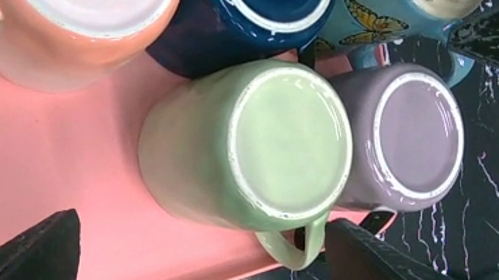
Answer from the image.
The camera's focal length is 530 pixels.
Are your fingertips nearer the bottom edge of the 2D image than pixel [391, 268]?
No.

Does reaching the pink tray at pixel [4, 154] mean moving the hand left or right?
Should be left.

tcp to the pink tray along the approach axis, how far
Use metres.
Estimated 0.091 meters.

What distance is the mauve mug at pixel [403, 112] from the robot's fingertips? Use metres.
Distance is 0.174 meters.

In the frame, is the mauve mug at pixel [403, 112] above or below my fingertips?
In the frame, the mauve mug at pixel [403, 112] is above the fingertips.

